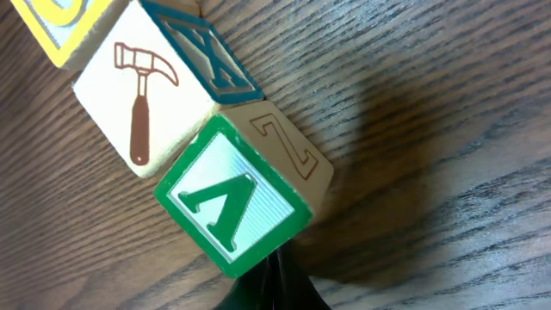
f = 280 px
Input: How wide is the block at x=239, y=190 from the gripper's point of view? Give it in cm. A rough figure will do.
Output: About 4 cm across.
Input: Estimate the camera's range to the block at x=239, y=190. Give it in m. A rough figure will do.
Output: The depth is 0.06 m.
